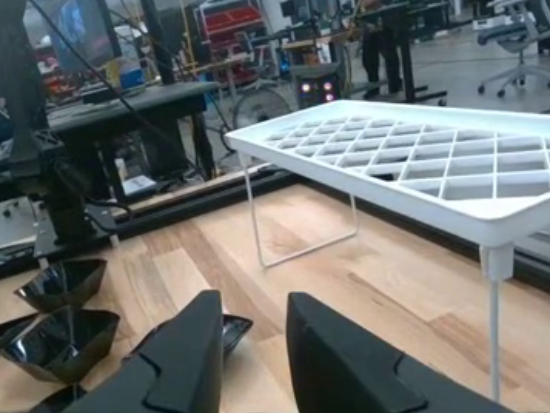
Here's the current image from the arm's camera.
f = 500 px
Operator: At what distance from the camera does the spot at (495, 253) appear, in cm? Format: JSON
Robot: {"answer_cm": 23.1}
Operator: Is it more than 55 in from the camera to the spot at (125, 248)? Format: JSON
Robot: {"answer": false}
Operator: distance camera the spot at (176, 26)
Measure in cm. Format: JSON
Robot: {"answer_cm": 408.2}
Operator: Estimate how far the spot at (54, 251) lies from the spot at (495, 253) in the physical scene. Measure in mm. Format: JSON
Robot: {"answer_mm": 573}
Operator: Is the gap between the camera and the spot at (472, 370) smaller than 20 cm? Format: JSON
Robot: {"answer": false}
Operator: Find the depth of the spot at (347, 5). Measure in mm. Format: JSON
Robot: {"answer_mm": 4117}
